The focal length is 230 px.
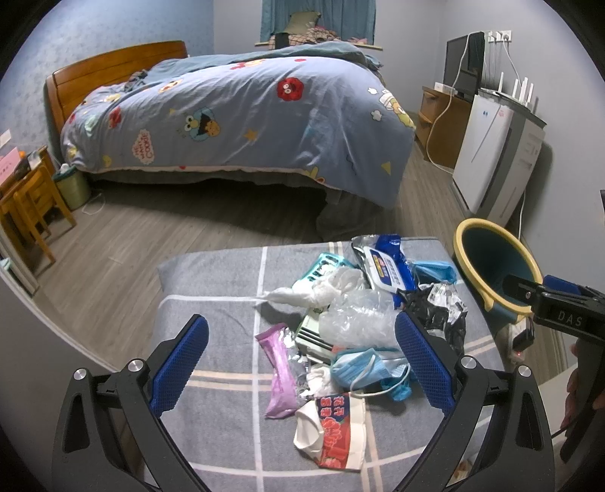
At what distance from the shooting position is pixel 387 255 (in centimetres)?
37.0

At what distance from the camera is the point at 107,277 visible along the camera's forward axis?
1.999 ft

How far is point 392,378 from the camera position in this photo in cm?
21.1

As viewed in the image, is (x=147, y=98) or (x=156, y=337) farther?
(x=147, y=98)

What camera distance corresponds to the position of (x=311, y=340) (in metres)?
0.26

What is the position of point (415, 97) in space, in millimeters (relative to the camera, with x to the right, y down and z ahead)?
(1448, -1948, 2248)

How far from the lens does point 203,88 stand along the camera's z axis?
570 millimetres

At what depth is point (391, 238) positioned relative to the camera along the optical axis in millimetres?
370

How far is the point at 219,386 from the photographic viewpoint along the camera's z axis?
0.24 meters

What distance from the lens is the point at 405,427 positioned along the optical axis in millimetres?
199

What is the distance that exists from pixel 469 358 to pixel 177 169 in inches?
37.14

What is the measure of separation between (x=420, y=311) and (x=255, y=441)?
9.74 inches

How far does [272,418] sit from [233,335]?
0.401 ft

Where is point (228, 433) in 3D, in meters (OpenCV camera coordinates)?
(-0.085, 0.212, 0.196)

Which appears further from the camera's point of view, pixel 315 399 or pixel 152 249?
pixel 152 249

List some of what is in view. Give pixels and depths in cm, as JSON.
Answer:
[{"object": "red-and-white printed paper bag", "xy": [335, 429], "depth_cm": 19.4}, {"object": "grey checked cushion", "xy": [222, 279], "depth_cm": 35.3}, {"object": "pale blue face mask", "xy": [369, 369], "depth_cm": 21.2}, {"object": "pink wrapper", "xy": [278, 373], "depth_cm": 23.7}]

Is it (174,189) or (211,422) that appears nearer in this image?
(211,422)

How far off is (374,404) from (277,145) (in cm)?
63.4
